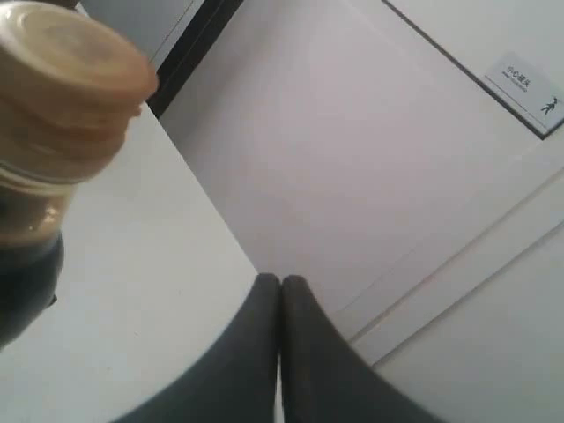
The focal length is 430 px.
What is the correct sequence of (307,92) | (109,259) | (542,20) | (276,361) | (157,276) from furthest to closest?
(307,92) > (542,20) > (157,276) > (109,259) > (276,361)

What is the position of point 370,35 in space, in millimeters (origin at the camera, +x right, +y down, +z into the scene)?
(205, -361, 995)

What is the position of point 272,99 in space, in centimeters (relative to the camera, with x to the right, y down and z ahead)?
(-2.1, -25.0, 114.6)

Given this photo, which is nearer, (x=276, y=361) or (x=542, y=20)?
(x=276, y=361)

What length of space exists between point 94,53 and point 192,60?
1.268m

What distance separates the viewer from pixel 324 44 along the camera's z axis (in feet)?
3.486

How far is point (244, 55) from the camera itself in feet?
3.965

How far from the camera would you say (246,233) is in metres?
1.176

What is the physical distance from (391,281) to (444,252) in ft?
0.430

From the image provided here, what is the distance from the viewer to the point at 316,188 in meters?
1.060

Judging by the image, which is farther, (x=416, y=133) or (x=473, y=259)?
(x=416, y=133)

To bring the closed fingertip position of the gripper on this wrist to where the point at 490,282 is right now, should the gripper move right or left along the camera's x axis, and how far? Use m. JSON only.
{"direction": "right", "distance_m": 0.404}

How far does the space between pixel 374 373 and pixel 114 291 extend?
0.355 meters

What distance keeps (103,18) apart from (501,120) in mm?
1168

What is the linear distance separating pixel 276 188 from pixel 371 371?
1.056m

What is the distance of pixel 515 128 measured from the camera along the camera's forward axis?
82.6 cm

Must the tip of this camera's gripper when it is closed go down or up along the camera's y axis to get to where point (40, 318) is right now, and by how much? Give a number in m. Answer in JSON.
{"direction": "down", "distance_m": 0.059}

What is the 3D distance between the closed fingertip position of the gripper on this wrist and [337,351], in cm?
4.1

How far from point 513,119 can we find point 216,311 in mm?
683

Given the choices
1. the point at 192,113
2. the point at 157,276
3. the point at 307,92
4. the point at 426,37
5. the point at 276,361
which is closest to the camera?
the point at 276,361

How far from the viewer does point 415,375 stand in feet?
3.002

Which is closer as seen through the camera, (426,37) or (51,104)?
(51,104)

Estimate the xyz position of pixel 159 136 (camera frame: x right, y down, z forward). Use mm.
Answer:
(-181, -86, 646)

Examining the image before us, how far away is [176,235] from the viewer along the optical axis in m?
0.504

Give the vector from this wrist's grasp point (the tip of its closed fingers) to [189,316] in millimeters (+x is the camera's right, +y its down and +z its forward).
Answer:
(-88, 88, 305)

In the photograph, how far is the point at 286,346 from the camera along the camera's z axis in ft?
0.292

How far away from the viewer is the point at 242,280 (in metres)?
0.533
